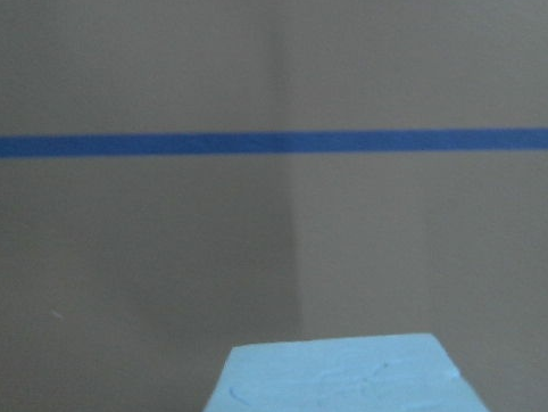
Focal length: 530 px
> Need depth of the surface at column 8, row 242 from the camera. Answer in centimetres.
24.2 cm.
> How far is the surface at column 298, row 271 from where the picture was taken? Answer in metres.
0.235 m.
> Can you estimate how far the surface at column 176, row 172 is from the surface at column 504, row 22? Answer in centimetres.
16.1 cm.
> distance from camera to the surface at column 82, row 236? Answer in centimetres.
24.0 cm.
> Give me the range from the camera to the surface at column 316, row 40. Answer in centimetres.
23.2 cm.
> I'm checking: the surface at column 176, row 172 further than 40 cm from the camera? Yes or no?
No.
